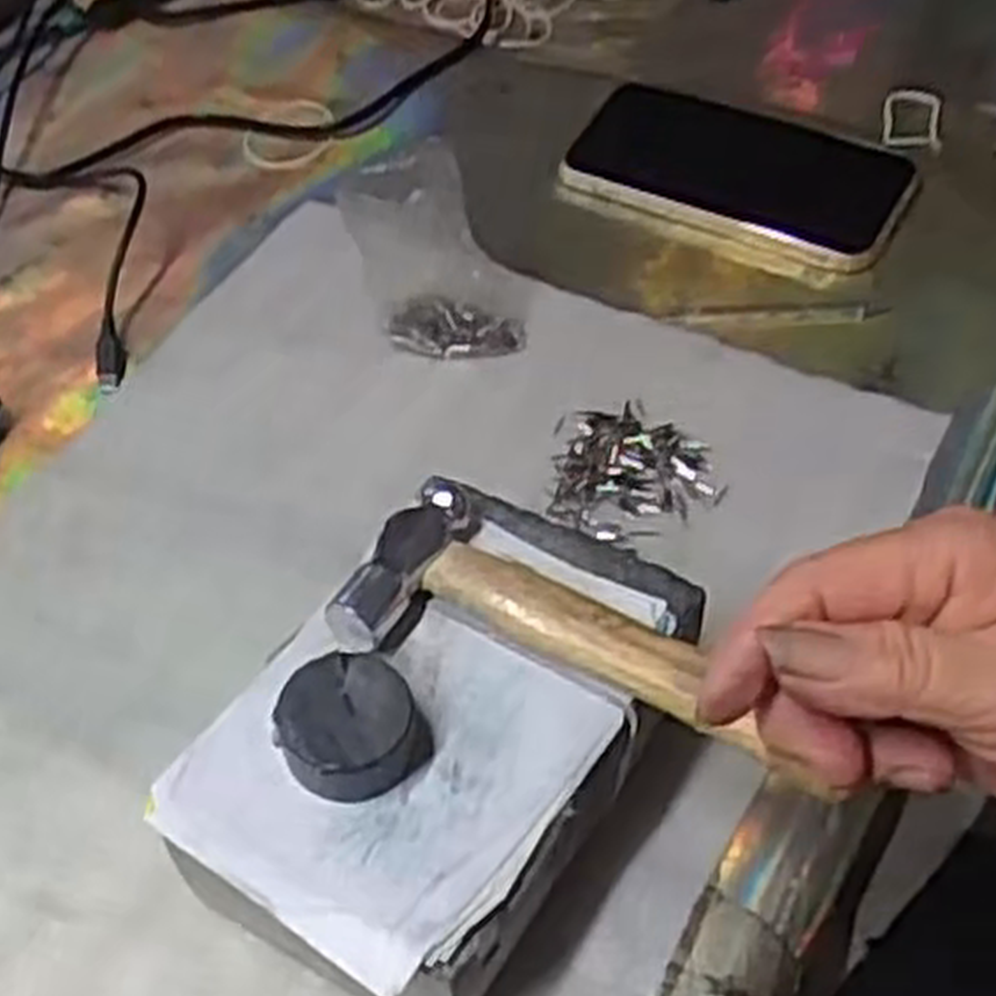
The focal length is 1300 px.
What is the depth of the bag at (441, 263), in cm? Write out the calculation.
Opposite edges: (385, 160), (477, 360)
Real size ≈ 8.8 cm
Size in the image = sqrt((477 - 385)^2 + (360 - 160)^2) = 220 px
Depth = focal length * real size / size in the image = 1300 * 8.8 / 220 = 52.0 cm
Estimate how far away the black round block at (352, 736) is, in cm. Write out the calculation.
Opposite edges: (272, 726), (431, 727)
Real size ≈ 4.5 cm
Size in the image = sqrt((431 - 272)^2 + (727 - 726)^2) = 159 px
Depth = focal length * real size / size in the image = 1300 * 4.5 / 159 = 36.8 cm
